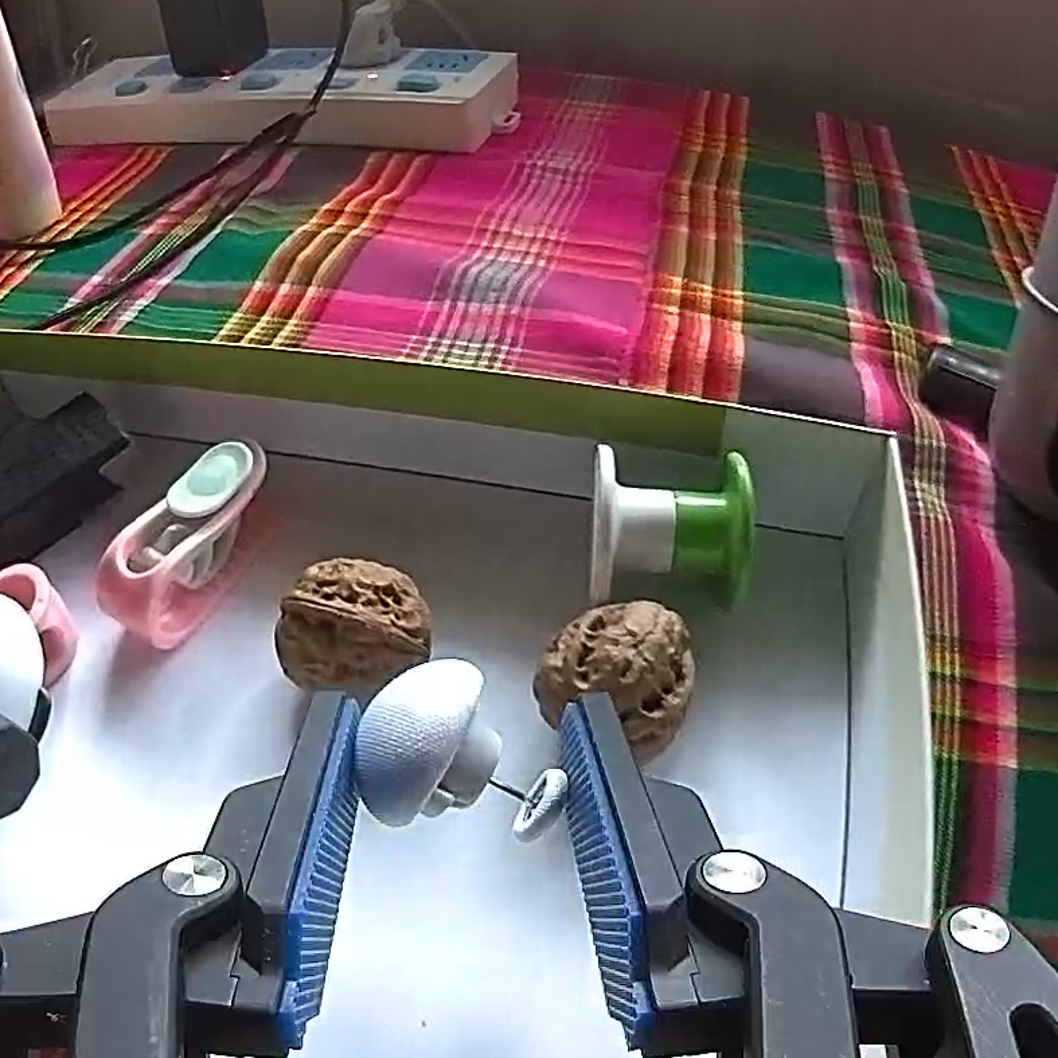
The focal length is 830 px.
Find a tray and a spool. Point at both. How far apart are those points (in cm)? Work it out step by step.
Tray: at (461, 1042), depth ≈ 11.8 cm
Spool: at (678, 533), depth ≈ 15.7 cm
Offset across the image ≈ 9.5 cm
Depth offset = 15.7 − 11.8 = 3.9 cm
Total distance = √(offset across the image² + depth offset²) = √(9.5² + 3.9²) = 10.3 cm
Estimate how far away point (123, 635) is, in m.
0.176
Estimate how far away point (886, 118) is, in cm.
39.1
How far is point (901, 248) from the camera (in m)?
0.276
